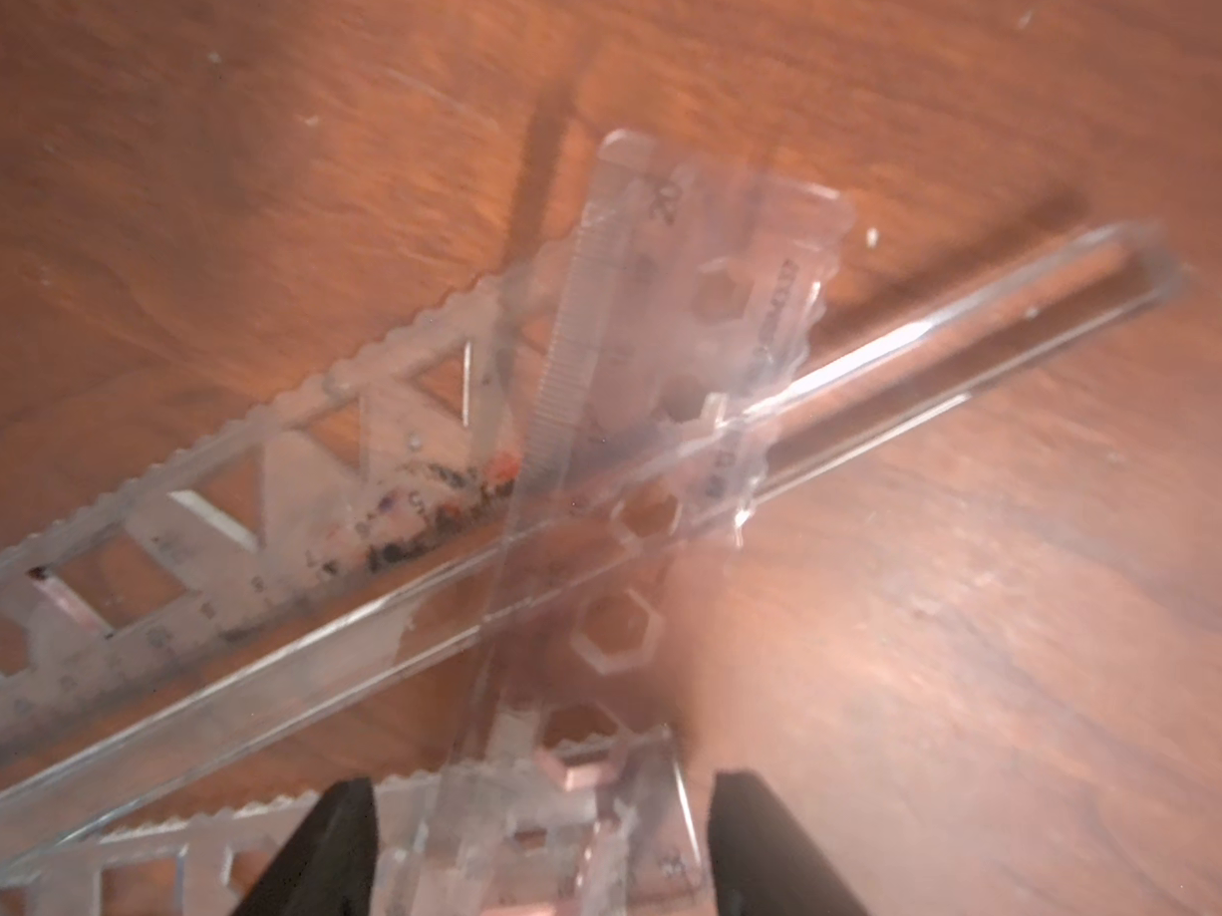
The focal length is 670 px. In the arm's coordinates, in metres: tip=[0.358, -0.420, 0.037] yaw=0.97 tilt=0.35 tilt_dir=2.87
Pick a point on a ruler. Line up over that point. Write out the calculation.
Ruler: pixel (600, 852)
Where the gripper would land: (565, 716)
Offset right in the picture ≈ 0.006 m
Offset up in the picture ≈ -0.024 m
Picture right, in the arm's axes = (cos(yaw), sin(yaw)) = (cos(0.97), sin(0.97)) = (0.565, 0.825)
Picture up, in the arm's axes = (-sin(yaw), cos(yaw)) = (-0.825, 0.565)
Move = offset right × picture right + offset up × picture up = 0.006 × (0.565, 0.825) + (-0.024) × (-0.825, 0.565) = (0.023, -0.009) m
Goal = tip + move = (0.358, -0.420) + (0.023, -0.009) = (0.381, -0.429) m
Length of the move = √(0.023² + (-0.009)²) = 0.025 m
Lined up before moving (within 0.02 m)? 0.025 ≥ 0.02, so no
